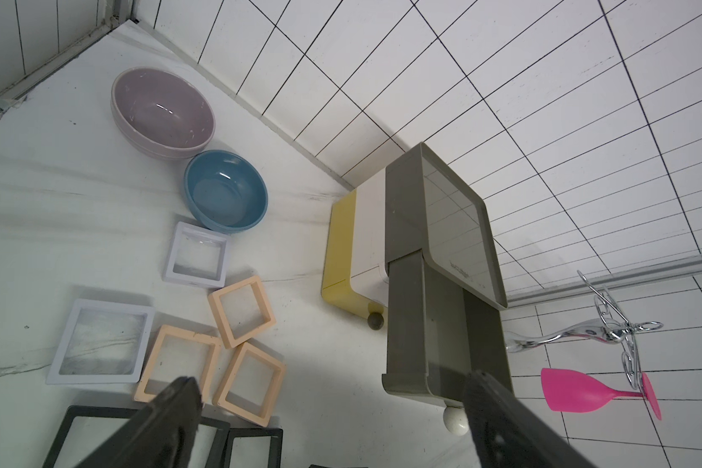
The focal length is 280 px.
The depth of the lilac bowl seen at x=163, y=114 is 40.6 cm.
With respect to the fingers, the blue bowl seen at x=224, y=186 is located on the left.
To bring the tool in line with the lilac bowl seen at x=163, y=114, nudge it left.
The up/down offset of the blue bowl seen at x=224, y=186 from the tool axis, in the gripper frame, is 5.8 cm down.
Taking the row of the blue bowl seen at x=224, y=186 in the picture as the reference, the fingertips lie below it.
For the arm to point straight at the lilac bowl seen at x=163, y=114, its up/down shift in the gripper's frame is 3.8 cm up.
